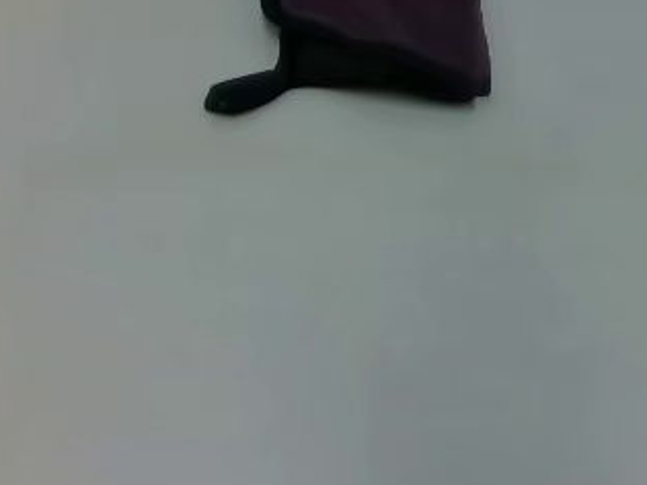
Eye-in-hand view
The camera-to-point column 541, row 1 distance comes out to sixty-one centimetres.
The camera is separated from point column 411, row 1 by fifty-nine centimetres.
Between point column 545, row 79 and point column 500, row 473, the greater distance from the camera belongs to point column 545, row 79.
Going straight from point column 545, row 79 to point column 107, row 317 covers twenty-three centimetres.
